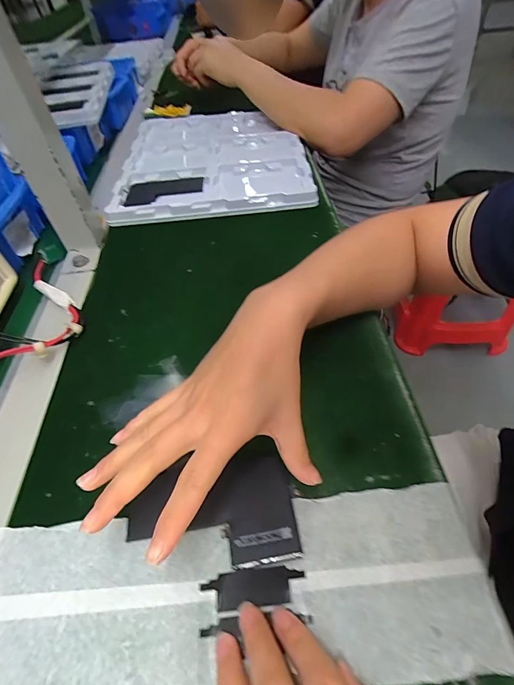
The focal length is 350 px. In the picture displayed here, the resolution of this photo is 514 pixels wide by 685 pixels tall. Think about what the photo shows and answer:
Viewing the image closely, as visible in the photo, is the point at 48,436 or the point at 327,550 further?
the point at 48,436

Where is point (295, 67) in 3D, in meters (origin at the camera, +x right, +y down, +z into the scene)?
(0.096, -0.679, 0.859)

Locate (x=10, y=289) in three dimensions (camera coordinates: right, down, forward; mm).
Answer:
(-260, -56, 366)

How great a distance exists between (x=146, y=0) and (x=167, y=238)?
134.1 centimetres

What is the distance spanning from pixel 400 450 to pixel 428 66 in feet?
1.95

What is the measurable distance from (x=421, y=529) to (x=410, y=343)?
3.409 feet

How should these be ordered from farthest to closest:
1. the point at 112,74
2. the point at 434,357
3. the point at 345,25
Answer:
the point at 434,357 > the point at 112,74 > the point at 345,25

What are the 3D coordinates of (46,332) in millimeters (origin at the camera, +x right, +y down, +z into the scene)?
(-211, -10, 348)

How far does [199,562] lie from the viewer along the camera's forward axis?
8.46 inches

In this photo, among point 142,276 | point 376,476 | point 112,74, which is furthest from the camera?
point 112,74

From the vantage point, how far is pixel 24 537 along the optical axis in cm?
23.0

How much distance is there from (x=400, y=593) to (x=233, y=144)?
0.60 meters

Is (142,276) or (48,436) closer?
(48,436)

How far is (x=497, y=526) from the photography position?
1.184ft

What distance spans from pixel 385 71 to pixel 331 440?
550 millimetres

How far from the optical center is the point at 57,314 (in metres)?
0.36

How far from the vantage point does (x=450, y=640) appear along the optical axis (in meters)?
0.18

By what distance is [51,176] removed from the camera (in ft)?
1.16

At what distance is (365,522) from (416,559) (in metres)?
0.03

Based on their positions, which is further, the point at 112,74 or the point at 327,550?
the point at 112,74

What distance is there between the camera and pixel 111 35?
3.663 ft

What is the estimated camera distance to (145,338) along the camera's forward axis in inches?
13.03

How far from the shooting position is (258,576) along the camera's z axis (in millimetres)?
206
